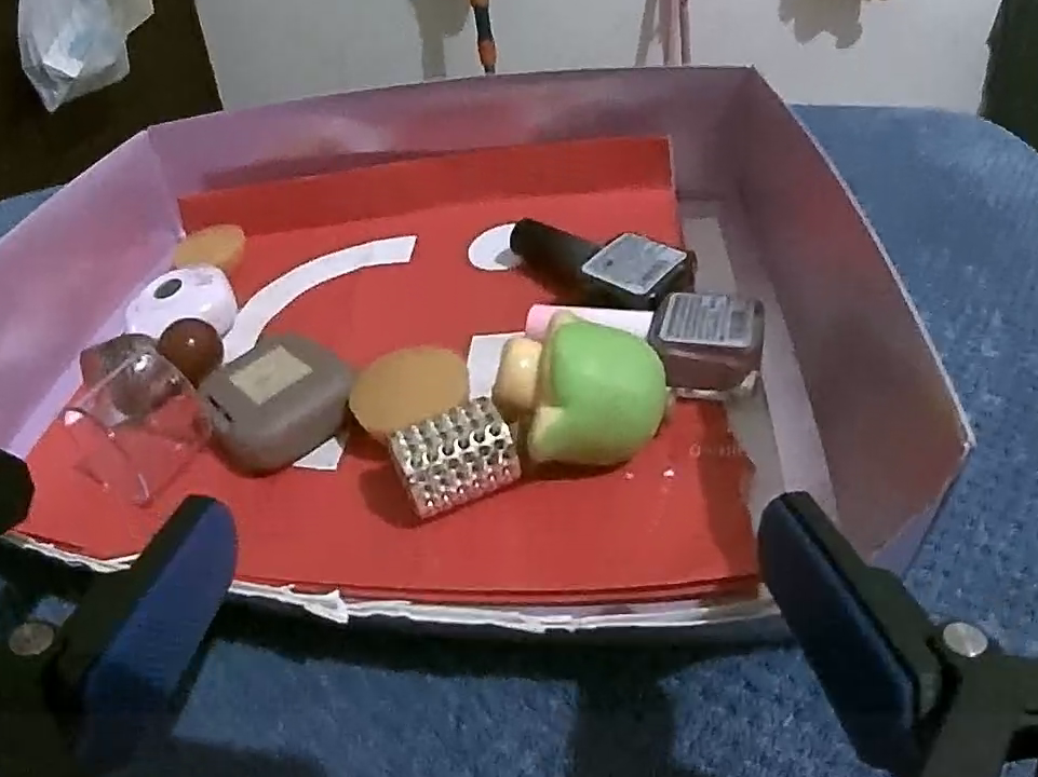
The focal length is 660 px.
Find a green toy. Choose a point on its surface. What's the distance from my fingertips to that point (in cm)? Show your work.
Where the fingertips would meet: at (499, 497), depth ≈ 12.9 cm
Green toy: at (596, 392), depth ≈ 16.7 cm
Ahead = object depth - fingertip depth = 16.7 - 12.9 = 3.8 cm
Right of the fingertips ≈ 2.5 cm
Down from the fingertips ≈ -1.7 cm
Straight-line distance = √(ahead² + right² + down²) = √(3.8² + 2.5² + (-1.7)²) = 4.9 cm
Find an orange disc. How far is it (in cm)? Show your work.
Location: (413, 392)
Edge pixels: (352, 414), (464, 358)
Size in pixels = √((464 - 352)² + (414 - 358)²) = 125 px
Real size ≈ 3.8 cm
Distance = focal length × real size / size in pixels = 660 × 3.8 / 125 = 20.1 cm
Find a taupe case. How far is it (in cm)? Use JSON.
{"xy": [278, 403], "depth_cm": 19.6}
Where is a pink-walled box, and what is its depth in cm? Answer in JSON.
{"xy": [872, 268], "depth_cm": 14.1}
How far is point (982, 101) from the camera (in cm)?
115.5
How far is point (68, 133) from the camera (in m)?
0.96
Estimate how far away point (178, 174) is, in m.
0.33
